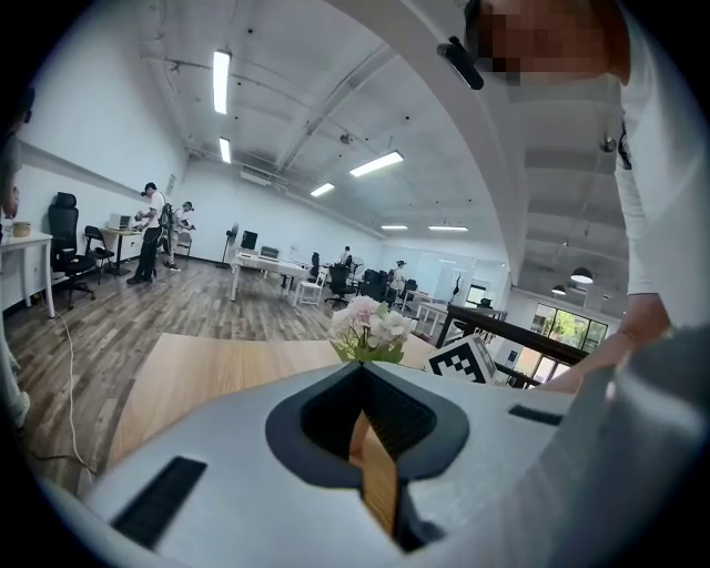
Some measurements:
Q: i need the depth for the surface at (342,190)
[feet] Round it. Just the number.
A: 17
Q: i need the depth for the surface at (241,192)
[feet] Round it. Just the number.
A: 13
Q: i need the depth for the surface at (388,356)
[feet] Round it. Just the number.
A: 1
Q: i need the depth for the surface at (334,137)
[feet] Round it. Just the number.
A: 9
